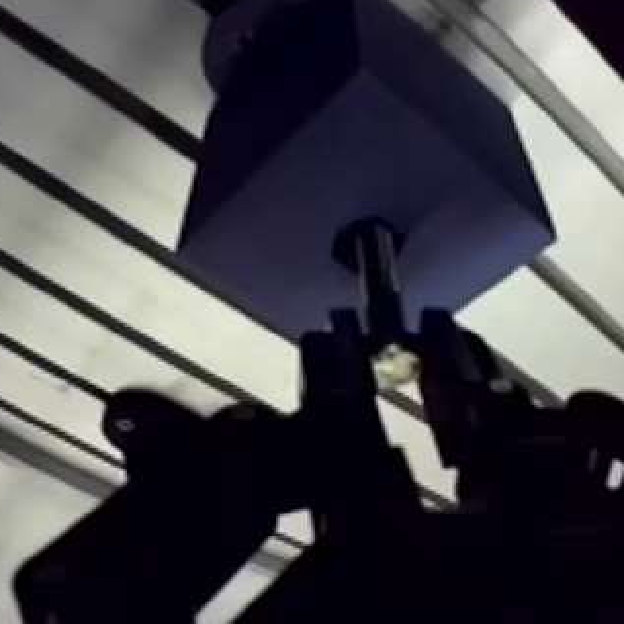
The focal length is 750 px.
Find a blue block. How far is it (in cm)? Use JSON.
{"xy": [358, 132], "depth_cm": 17.5}
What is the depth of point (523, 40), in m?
0.226
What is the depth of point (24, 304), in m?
0.327
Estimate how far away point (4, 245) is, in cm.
30.3
